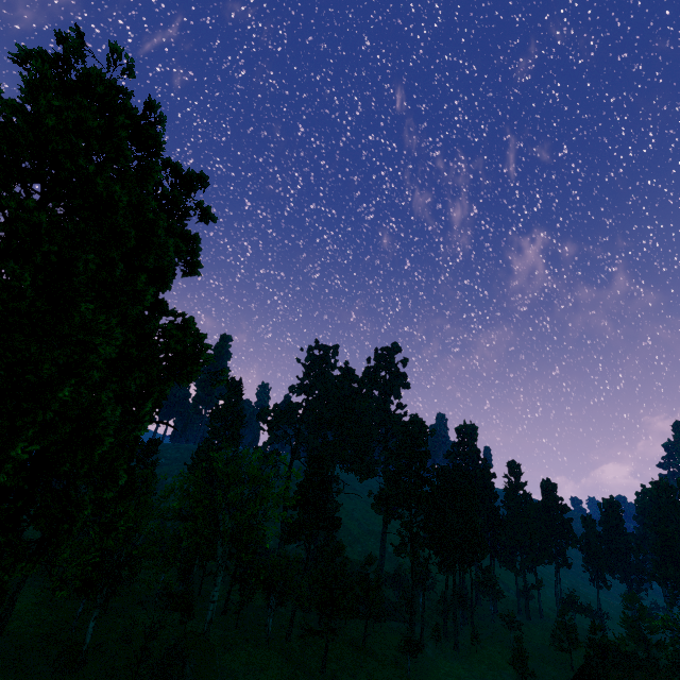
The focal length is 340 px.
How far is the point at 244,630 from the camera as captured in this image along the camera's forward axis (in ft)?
150

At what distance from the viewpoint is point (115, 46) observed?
11828 mm

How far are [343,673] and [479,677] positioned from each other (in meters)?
23.7

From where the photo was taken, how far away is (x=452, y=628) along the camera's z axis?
6781cm

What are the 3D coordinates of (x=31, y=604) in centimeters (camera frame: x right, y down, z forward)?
(-4088, 3497, 4503)

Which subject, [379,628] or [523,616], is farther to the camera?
[523,616]

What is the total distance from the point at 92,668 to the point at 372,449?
53584 mm

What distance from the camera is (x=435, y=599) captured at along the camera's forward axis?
3083 inches

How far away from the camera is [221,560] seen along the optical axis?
4109 centimetres

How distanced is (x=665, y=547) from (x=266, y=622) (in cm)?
9105

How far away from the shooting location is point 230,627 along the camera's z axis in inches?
1813

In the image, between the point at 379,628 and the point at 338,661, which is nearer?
the point at 338,661

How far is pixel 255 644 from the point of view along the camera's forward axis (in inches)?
1661

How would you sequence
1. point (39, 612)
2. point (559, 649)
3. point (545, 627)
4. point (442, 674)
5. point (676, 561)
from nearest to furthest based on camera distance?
point (39, 612) < point (442, 674) < point (559, 649) < point (545, 627) < point (676, 561)

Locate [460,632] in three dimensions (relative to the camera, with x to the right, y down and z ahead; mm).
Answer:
(23520, 57091, 66312)

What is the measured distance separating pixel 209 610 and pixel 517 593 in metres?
73.4

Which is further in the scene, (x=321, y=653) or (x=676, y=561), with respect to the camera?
(x=676, y=561)

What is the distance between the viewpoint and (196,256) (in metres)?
24.1

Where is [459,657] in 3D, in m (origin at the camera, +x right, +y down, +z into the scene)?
(19.81, 52.56, 56.34)

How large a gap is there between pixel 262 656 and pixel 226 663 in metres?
4.80

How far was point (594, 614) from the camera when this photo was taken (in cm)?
7231

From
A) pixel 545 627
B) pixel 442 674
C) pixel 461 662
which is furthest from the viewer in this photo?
pixel 545 627

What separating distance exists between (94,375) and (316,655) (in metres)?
54.1
